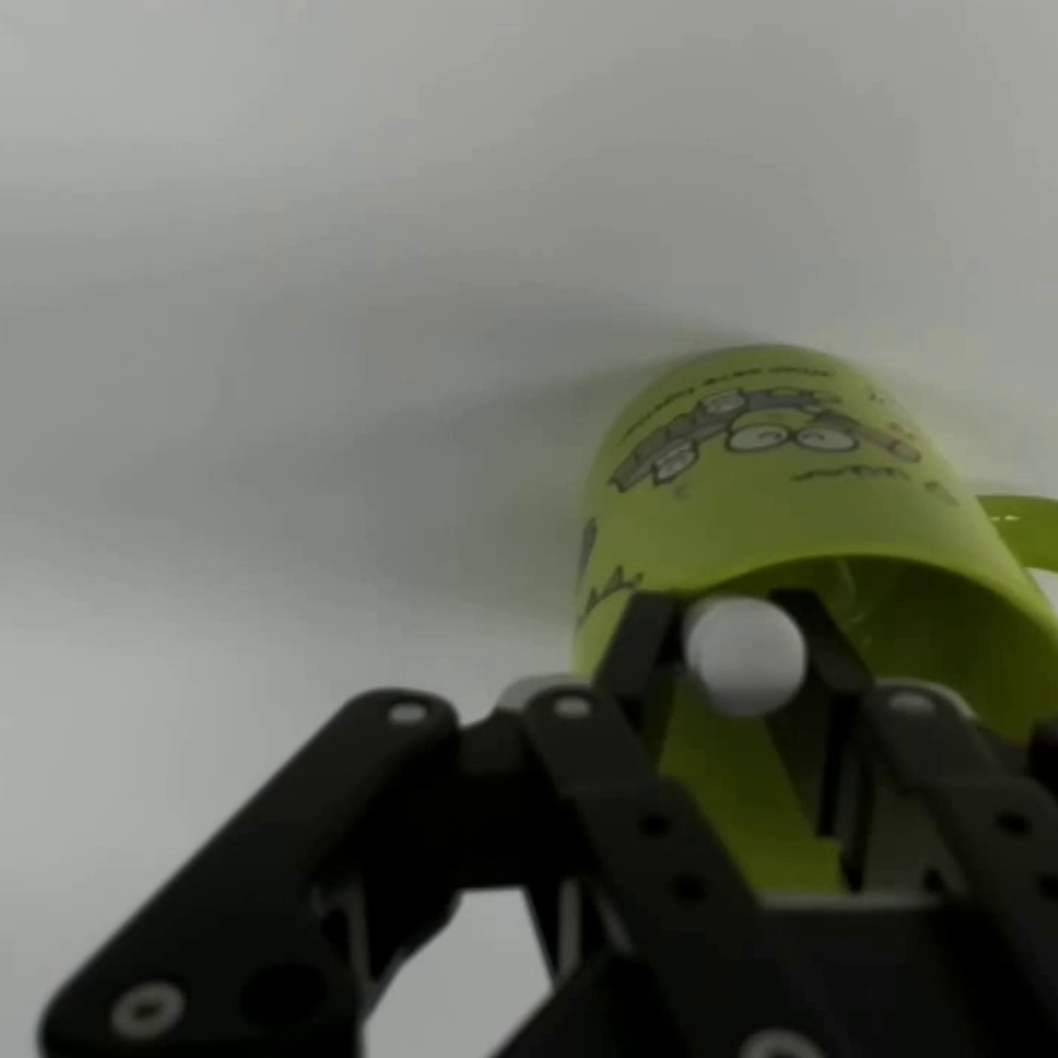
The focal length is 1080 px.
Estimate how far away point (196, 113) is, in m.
0.226
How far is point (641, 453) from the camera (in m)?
0.215
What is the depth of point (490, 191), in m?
0.229
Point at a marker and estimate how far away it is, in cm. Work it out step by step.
Pixel: (747, 656)
Edge pixels: (684, 657), (807, 657)
Span in the image = 807 - 684 = 123 px
Real span ≈ 1.6 cm
Depth = focal length · real span / span in the image = 1080 · 1.6 / 123 = 14.0 cm
